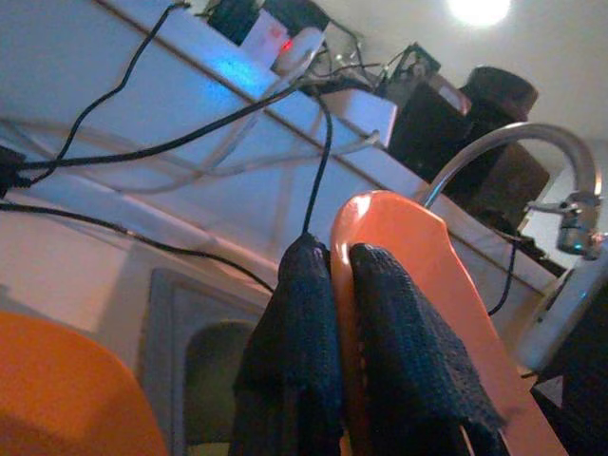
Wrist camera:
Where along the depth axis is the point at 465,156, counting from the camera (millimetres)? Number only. 478
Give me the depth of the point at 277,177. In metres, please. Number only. 0.481
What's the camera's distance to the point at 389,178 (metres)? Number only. 0.503
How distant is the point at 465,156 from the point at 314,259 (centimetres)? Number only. 45.3
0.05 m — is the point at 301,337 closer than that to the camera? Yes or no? no
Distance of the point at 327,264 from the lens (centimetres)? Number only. 8.6
